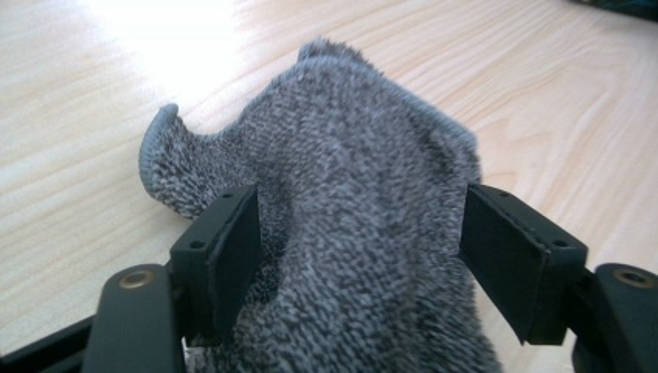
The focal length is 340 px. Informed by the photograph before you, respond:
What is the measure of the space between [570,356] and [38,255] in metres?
0.19

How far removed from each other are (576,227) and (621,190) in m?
0.04

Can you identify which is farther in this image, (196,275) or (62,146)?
(62,146)

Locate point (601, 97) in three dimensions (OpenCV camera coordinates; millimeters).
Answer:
(170, -56, 209)

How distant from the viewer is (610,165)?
0.587 feet

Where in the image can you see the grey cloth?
[349,226]

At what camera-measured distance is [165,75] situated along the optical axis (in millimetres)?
170

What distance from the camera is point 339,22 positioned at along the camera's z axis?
0.21m

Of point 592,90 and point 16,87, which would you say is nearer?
point 16,87

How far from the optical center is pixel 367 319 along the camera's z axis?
68 mm

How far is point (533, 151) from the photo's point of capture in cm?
17.7

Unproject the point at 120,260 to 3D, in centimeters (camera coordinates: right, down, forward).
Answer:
(-7.6, 2.7, 12.2)

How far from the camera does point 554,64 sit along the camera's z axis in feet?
0.72

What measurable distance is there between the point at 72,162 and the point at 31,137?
0.075ft

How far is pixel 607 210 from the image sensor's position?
6.39 inches

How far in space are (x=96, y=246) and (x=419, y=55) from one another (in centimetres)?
19.4

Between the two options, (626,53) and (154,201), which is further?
(626,53)

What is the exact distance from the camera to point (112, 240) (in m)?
0.12
